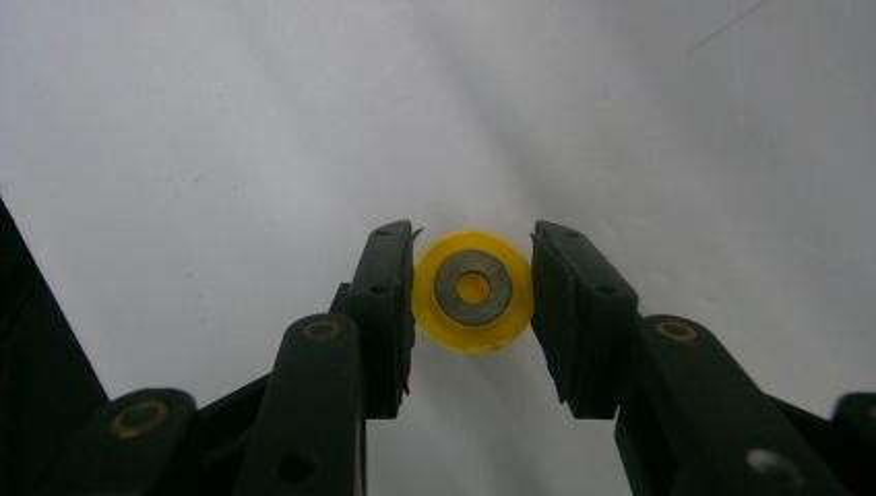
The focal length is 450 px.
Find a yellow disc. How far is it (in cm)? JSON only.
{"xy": [472, 315], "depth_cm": 8.6}
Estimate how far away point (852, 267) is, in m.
0.13
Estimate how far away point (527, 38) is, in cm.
14.2
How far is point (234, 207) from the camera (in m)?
0.14
